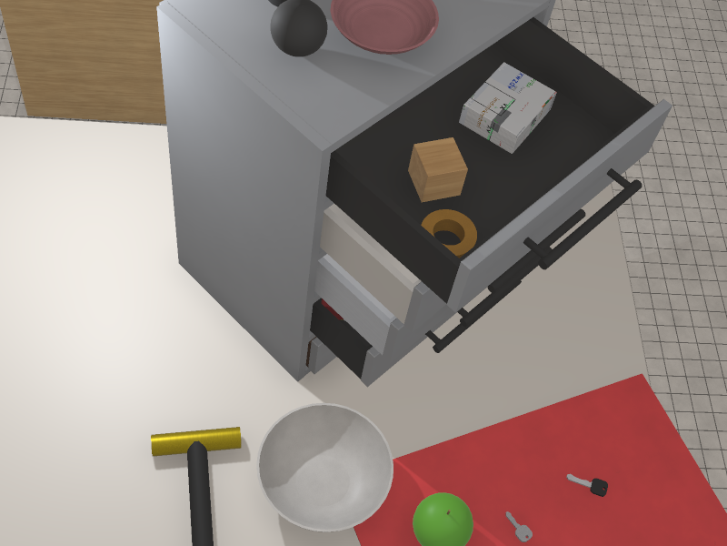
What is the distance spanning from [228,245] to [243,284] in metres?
0.063

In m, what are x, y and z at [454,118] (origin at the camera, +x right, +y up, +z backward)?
(0.101, 0.170, -1.111)

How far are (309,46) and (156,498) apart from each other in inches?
23.16

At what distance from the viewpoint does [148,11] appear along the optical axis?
86.87 inches

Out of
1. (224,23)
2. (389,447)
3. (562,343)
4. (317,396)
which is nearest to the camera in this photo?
(224,23)

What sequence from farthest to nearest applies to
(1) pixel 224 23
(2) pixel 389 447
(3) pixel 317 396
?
1. (3) pixel 317 396
2. (2) pixel 389 447
3. (1) pixel 224 23

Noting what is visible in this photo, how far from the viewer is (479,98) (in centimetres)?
109.0

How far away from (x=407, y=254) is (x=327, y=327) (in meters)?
0.266

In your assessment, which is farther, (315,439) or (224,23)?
(315,439)

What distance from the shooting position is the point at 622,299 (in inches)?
57.72

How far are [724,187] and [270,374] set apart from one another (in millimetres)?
1673

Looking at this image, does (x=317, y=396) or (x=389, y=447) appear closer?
(x=389, y=447)

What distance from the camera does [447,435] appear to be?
1317mm

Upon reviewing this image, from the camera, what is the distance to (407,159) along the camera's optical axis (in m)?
1.071

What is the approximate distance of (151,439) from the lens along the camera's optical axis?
1.243 m

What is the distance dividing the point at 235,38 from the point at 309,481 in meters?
0.554

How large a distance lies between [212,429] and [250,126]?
0.424 metres

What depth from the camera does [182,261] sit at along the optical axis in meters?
1.407

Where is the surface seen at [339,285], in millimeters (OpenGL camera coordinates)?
(-27, -14, -1130)

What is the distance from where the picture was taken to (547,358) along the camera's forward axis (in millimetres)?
1397

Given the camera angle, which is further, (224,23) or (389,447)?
(389,447)

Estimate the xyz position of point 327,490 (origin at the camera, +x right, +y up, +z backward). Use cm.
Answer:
(-4.5, -27.0, -125.2)

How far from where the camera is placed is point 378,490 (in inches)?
48.45
